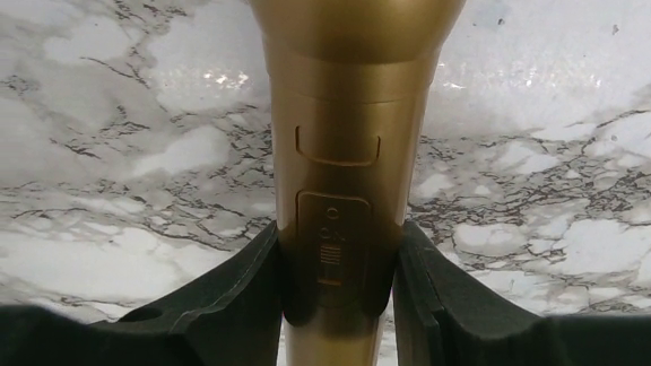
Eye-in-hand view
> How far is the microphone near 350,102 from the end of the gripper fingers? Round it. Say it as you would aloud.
Seven centimetres.
